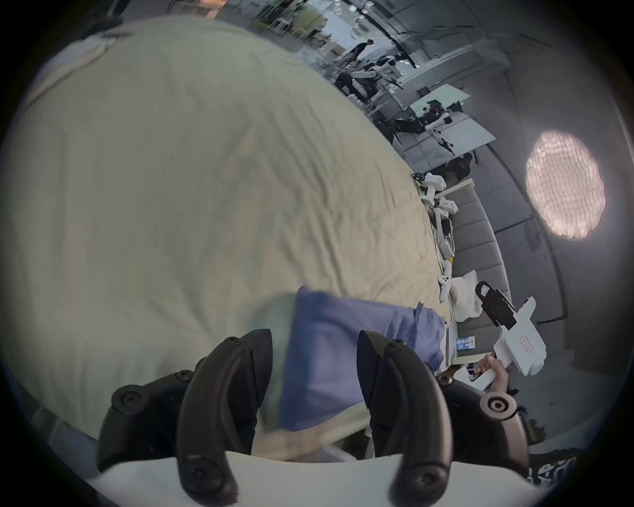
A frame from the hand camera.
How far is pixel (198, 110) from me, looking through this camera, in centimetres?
15.9 centimetres
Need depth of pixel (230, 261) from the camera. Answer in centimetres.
15.0 centimetres
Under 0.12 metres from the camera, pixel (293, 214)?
nope
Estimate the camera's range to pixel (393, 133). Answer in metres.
2.174 metres
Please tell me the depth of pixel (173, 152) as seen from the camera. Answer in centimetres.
13.2 centimetres
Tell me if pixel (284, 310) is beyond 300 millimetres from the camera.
nope
